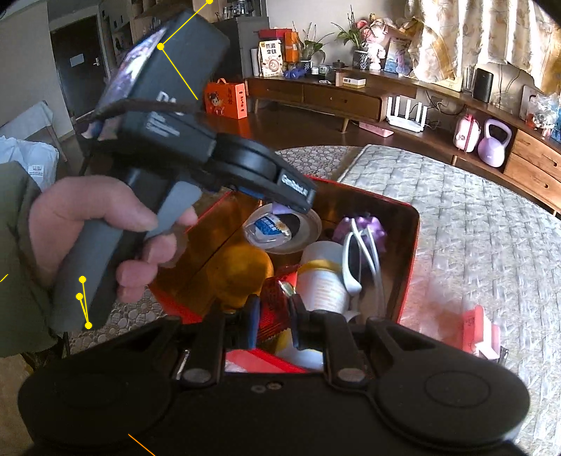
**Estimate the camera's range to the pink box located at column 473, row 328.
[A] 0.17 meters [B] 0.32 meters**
[A] 0.17 meters

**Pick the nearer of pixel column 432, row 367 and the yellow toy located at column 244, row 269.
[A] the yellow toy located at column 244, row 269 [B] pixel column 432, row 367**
[B] pixel column 432, row 367

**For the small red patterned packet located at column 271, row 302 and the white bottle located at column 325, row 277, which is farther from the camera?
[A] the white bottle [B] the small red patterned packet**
[A] the white bottle

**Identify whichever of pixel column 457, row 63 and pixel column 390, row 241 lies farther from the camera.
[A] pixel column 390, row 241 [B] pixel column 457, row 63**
[B] pixel column 457, row 63

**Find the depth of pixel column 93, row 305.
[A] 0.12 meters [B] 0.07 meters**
[A] 0.12 meters

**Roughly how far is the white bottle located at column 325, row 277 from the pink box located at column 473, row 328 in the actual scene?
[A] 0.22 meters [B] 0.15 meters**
[B] 0.15 meters

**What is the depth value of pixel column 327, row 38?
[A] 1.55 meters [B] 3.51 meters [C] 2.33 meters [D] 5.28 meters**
[A] 1.55 meters

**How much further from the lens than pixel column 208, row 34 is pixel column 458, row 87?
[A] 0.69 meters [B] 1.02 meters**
[B] 1.02 meters

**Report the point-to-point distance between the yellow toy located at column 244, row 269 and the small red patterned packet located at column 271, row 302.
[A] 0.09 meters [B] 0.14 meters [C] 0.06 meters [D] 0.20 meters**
[C] 0.06 meters

